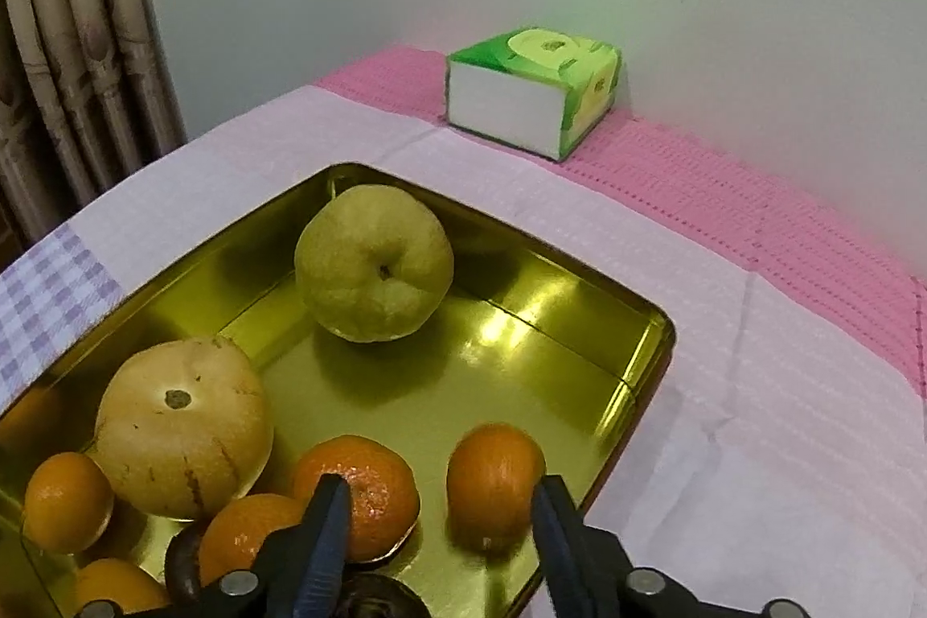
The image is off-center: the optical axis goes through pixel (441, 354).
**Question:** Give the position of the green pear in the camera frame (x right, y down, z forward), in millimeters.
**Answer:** (-24, -39, 179)

